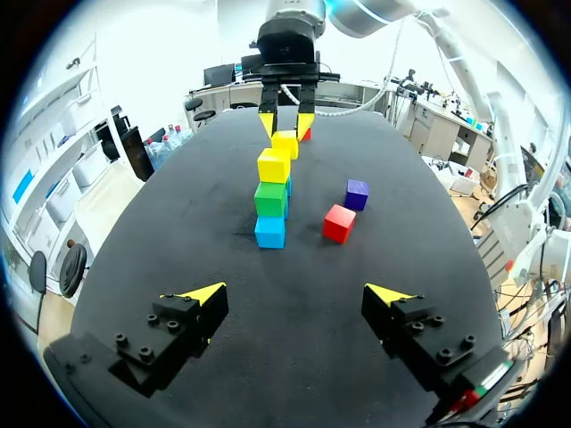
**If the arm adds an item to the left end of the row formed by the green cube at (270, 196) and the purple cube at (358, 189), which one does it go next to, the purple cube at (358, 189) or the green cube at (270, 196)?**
the green cube

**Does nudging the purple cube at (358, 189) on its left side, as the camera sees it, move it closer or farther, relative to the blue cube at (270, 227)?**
farther

